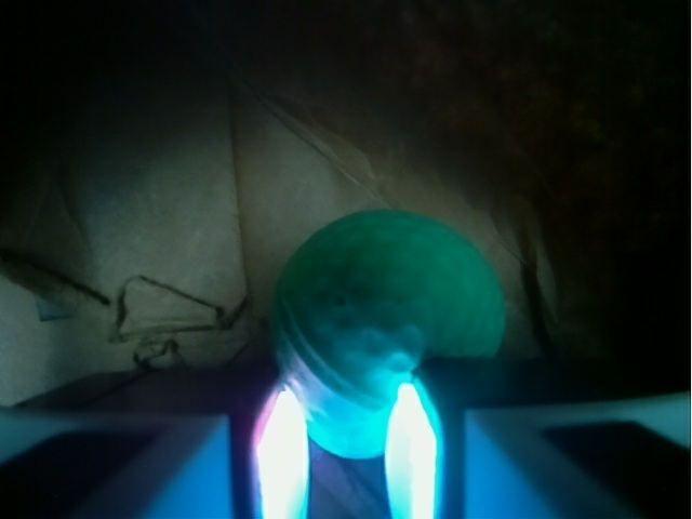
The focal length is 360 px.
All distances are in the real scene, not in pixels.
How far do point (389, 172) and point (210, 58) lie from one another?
4.2 centimetres

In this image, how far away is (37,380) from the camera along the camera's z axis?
0.06 meters

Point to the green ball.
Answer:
(390, 314)

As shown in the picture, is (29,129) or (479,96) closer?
(29,129)

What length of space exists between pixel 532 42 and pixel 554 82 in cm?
1.1

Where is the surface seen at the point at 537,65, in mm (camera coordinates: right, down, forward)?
(52, -49, 83)

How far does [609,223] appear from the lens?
8.4cm

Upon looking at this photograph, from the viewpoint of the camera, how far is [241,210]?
0.07 metres

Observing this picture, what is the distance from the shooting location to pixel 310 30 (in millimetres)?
72

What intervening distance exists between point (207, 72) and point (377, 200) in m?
0.04

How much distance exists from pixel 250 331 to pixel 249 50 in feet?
0.18

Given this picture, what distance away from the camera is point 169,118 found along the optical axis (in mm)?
66

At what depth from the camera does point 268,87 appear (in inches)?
2.75

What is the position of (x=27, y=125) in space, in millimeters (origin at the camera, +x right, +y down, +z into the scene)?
(-56, -26, 60)

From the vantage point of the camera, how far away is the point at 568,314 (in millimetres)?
83

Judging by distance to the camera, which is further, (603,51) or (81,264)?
(603,51)

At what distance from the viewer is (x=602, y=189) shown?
84 millimetres
